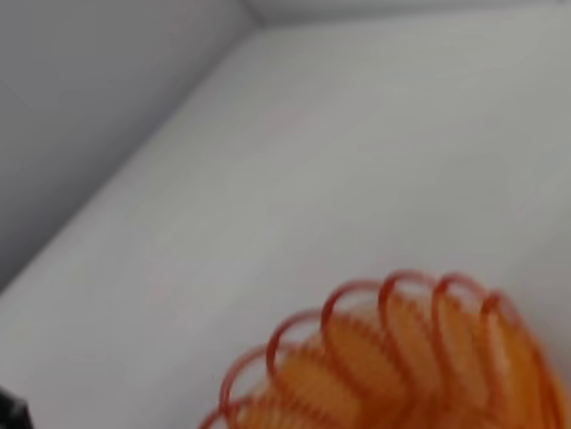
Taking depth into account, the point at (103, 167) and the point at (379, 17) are 272mm apart.
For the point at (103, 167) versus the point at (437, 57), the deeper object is the point at (103, 167).
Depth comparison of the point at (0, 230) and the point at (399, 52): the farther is the point at (0, 230).
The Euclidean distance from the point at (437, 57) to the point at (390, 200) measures 131mm.
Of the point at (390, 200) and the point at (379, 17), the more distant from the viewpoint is the point at (379, 17).
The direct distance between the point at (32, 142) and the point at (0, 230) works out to 72mm.
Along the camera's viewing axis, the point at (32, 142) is 886mm out.
